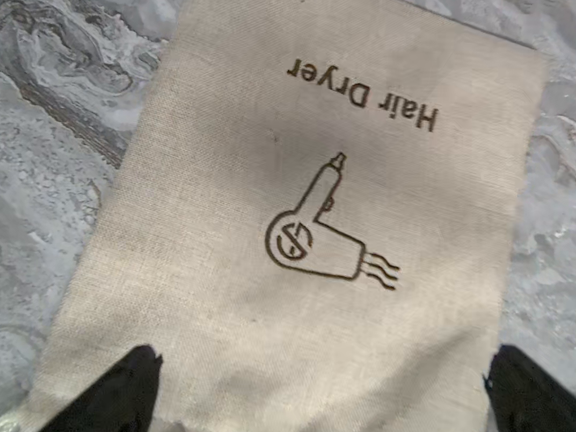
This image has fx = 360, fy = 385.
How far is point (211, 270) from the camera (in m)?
0.182
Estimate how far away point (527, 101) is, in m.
0.229
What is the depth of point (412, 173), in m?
0.208
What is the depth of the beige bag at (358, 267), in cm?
19.0
